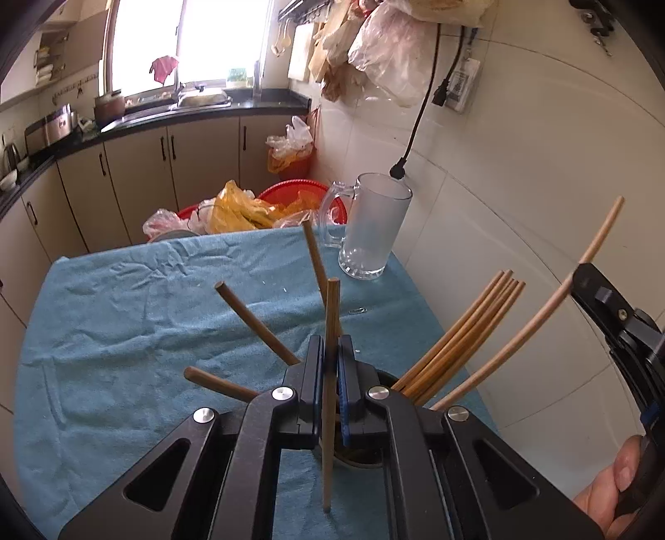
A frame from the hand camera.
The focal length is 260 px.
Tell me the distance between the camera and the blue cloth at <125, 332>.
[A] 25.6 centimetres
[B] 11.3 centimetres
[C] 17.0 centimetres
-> A
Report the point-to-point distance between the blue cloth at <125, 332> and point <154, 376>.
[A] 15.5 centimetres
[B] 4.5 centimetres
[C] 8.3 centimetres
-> C
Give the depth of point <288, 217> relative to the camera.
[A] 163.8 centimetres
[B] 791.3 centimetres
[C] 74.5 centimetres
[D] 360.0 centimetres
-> C
